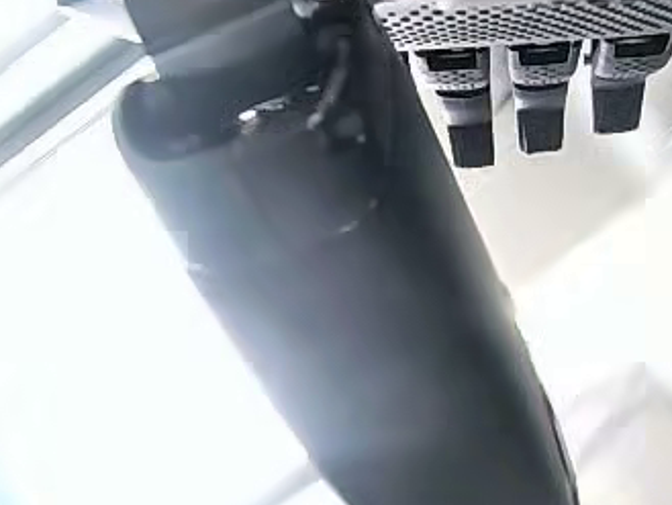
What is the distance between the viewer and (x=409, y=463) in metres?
0.074

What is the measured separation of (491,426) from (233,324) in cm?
3.2

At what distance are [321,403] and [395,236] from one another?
0.88 inches

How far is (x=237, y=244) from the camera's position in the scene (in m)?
0.063

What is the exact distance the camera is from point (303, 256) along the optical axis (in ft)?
0.209

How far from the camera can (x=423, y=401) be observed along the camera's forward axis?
7.0 centimetres

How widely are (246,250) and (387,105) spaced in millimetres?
20

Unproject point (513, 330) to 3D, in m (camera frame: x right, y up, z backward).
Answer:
(0.022, -0.010, -0.075)

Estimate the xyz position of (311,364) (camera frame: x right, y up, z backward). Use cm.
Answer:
(-0.2, -1.2, -7.0)

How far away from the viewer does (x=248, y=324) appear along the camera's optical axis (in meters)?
0.068

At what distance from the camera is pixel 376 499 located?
0.078 m

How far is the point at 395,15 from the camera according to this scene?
0.064 meters

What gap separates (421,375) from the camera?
6.9 centimetres

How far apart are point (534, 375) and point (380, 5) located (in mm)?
49

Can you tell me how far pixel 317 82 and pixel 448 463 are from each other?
47mm

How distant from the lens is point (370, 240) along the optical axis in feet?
0.206

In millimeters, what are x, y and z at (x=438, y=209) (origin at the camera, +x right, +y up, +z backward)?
(11, 5, -64)
